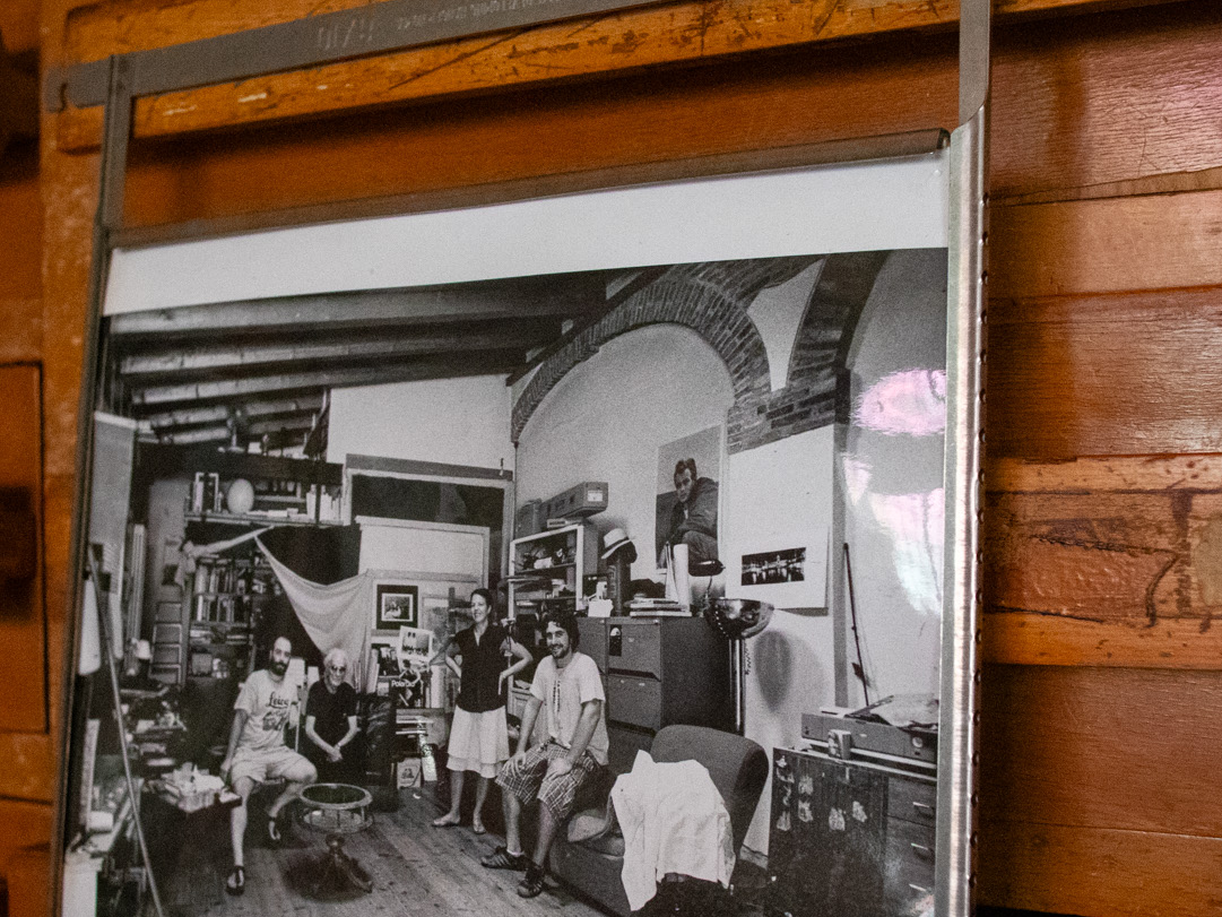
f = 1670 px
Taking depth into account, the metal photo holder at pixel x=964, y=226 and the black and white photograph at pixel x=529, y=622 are 5.2 inches apart.
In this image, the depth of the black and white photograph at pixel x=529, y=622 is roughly 15.4 inches.
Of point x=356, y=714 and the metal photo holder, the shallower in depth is the metal photo holder.
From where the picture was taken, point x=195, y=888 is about 16.8 inches away.
